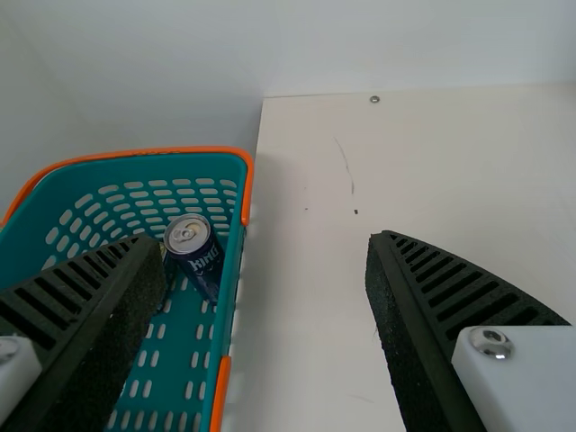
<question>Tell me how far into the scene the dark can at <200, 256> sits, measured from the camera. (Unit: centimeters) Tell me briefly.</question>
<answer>The estimated depth of the dark can at <200, 256> from the camera is 39.6 cm.</answer>
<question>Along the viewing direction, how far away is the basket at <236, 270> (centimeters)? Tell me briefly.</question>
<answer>In camera coordinates, the basket at <236, 270> has a depth of 34.1 cm.</answer>
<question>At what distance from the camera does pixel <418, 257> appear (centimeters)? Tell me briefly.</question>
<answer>From the viewpoint of this photo, pixel <418, 257> is 10.2 cm away.</answer>
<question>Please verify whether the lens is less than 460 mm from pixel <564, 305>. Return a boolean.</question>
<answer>True</answer>
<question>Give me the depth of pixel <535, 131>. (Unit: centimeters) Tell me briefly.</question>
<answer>Seen from the camera, pixel <535, 131> lies at a depth of 45.2 cm.</answer>
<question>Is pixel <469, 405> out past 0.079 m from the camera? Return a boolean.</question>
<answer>False</answer>
